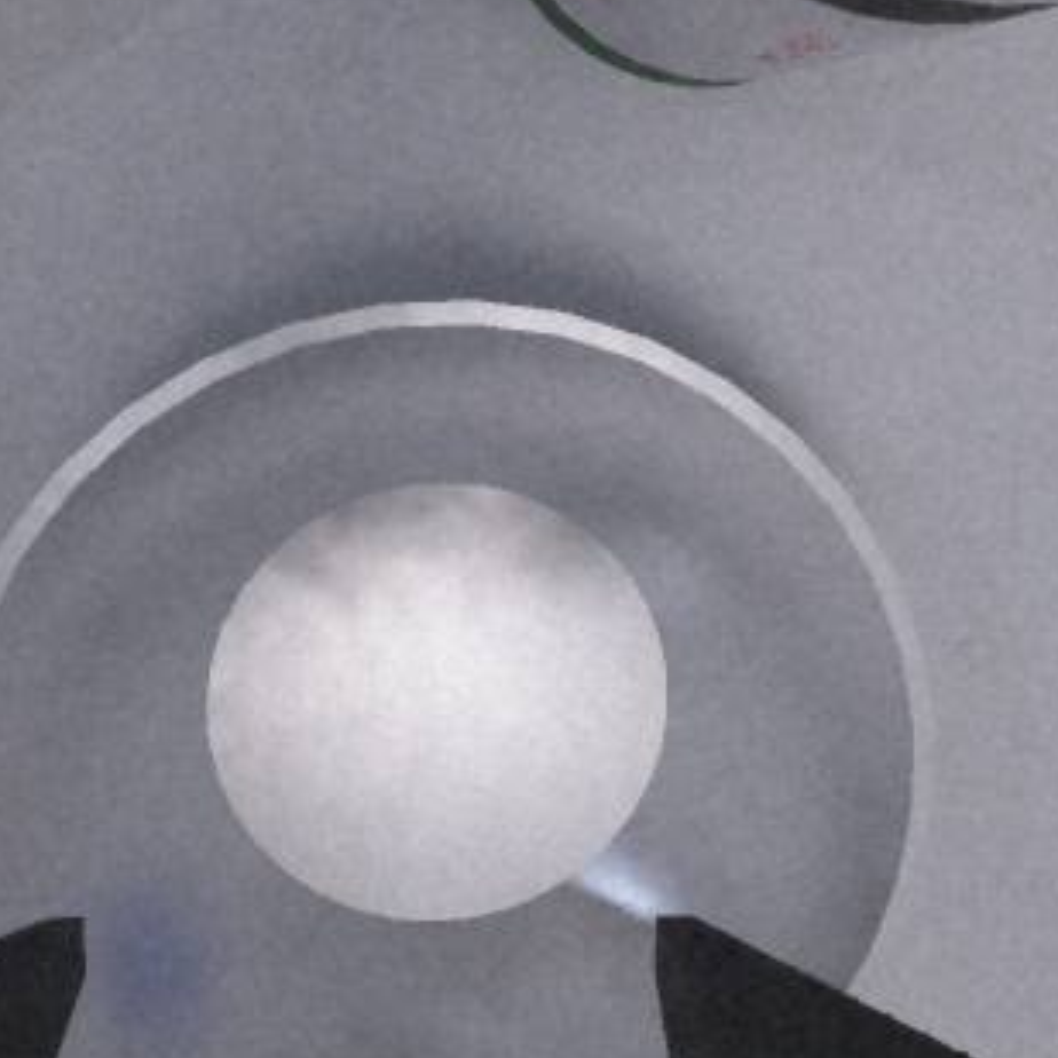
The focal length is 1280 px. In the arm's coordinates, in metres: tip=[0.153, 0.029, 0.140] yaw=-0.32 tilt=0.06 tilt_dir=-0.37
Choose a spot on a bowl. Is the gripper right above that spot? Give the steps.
Bowl: pixel (427, 736)
Going straight down, the gripper lands at: (378, 697)
Gap right in the picture: about 0.008 m
Gap up in the picture: about -0.007 m
Picture right, in the arm's axes = (cos(yaw), sin(yaw)) = (cos(-0.32), sin(-0.32)) = (0.949, -0.315)
Picture up, in the arm's axes = (-sin(yaw), cos(yaw)) = (0.315, 0.949)
Move = gap right * picture right + gap up * picture up = 0.008 * (0.949, -0.315) + (-0.007) * (0.315, 0.949) = (0.005, -0.009) m
New position = tip + move = (0.153, 0.029) + (0.005, -0.009) = (0.158, 0.020) m
Distance to move = sqrt(0.005^2 + (-0.009)^2) = 0.010 m
Lined up (within 0.02 m)? 0.010 < 0.02, so yes
